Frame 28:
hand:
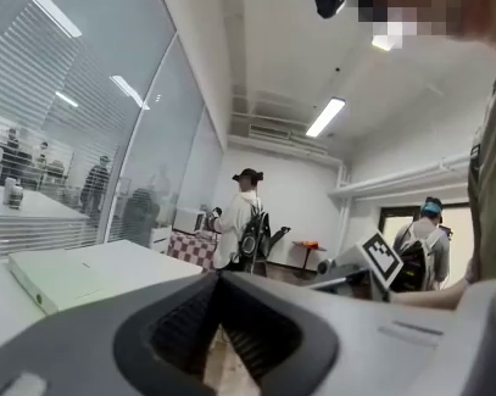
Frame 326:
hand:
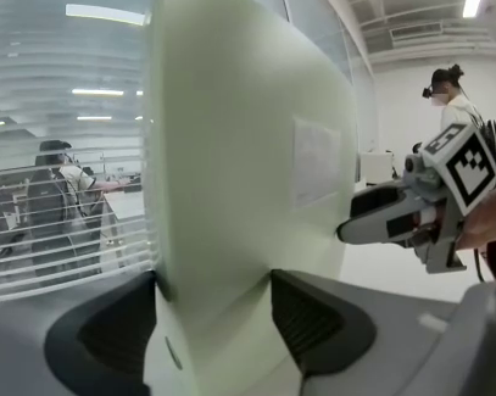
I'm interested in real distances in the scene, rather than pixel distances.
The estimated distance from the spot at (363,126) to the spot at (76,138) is 2.2 metres.
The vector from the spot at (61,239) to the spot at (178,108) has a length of 0.3 metres.
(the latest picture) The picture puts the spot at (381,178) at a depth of 1.4 metres.
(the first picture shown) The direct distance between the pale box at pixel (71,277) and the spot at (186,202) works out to 1.9 metres.
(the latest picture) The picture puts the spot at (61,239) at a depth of 0.2 metres.
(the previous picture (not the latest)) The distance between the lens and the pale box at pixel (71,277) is 0.4 metres.
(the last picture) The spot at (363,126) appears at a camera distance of 1.7 metres.
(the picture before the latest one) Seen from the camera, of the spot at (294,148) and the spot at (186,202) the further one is the spot at (294,148).
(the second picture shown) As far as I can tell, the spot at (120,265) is 0.3 metres from the camera.
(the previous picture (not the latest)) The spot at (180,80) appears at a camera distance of 1.4 metres.
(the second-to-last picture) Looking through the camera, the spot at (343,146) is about 4.3 metres away.
